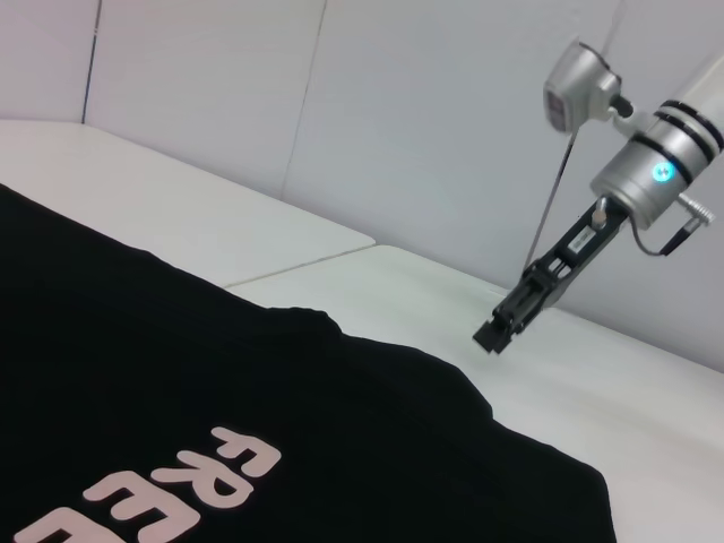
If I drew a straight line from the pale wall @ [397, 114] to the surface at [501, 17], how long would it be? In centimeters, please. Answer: 16.7 cm.
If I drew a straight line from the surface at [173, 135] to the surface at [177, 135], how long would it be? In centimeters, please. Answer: 0.6 cm.
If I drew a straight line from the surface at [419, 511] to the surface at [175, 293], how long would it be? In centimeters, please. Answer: 29.0 cm.
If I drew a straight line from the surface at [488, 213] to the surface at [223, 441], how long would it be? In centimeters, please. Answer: 54.6 cm.
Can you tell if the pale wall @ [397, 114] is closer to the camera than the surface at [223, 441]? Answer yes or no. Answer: No.
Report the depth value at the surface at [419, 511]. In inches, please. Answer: 15.1 in.
